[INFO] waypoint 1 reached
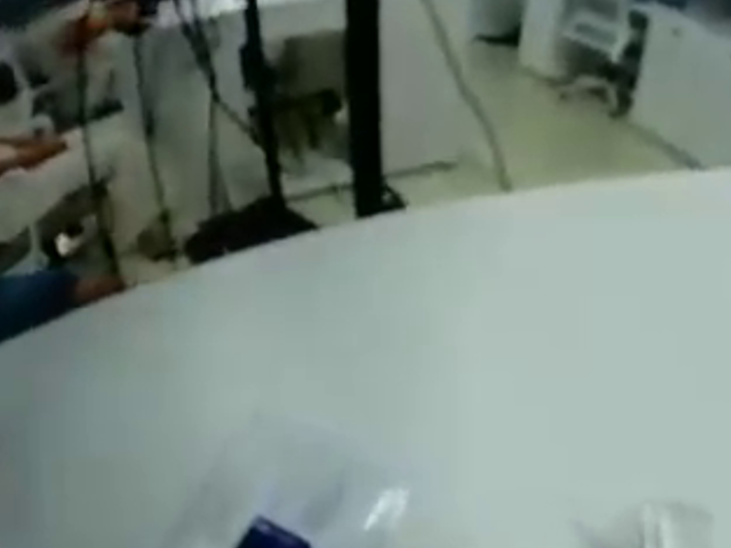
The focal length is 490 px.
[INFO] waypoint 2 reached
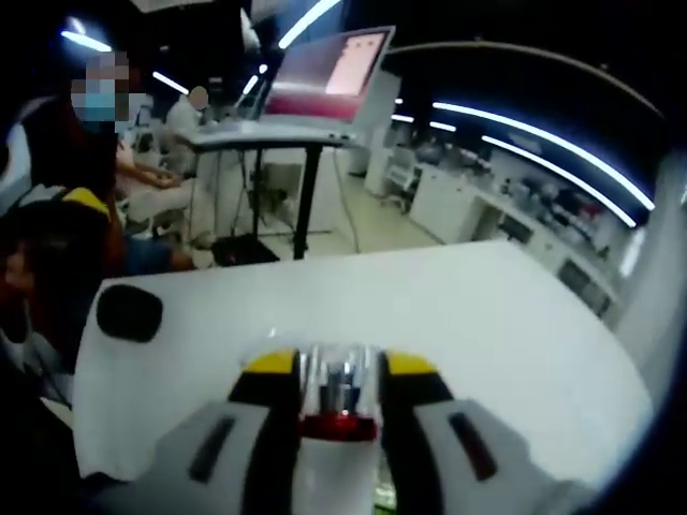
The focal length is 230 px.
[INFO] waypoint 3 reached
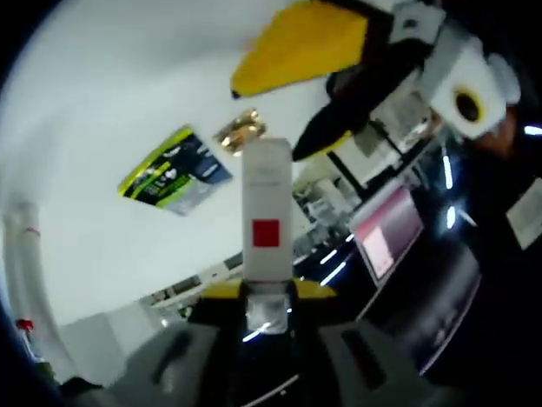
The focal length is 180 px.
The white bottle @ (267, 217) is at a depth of 0.3 ft.
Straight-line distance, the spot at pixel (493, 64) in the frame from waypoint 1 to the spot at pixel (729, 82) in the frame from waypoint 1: 6.6 ft.
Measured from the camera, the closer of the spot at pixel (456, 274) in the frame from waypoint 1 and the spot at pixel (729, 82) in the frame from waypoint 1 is the spot at pixel (456, 274) in the frame from waypoint 1.
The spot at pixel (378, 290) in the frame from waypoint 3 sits 9.4 ft from the camera.
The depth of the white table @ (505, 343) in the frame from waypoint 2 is 0.8 ft.
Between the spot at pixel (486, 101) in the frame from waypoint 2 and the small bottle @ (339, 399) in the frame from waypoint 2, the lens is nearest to the small bottle @ (339, 399) in the frame from waypoint 2.
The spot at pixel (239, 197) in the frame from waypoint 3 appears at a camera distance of 1.3 ft.
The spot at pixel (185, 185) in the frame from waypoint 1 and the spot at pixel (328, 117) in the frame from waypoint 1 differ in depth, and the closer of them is the spot at pixel (185, 185) in the frame from waypoint 1.
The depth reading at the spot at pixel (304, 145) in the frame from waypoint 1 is 6.1 ft.
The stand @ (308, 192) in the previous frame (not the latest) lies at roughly 1.9 ft from the camera.
